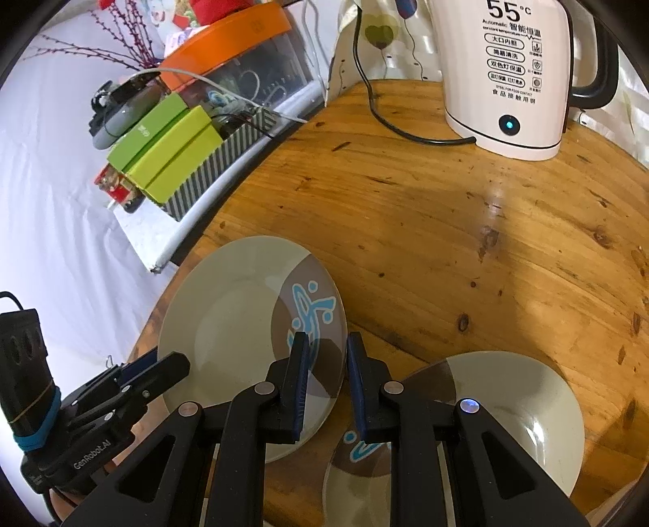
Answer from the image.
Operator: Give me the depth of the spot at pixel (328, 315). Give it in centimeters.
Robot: 12.7 centimeters, roughly.
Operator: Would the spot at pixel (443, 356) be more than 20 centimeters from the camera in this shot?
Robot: no
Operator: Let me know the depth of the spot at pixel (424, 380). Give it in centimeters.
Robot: It's roughly 10.9 centimeters from the lens.
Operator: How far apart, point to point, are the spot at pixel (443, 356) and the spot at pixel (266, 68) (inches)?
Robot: My estimate is 20.3 inches.
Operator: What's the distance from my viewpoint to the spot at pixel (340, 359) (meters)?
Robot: 0.114 meters, roughly.
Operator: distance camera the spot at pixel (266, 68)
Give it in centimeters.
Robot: The depth is 33.9 centimeters.
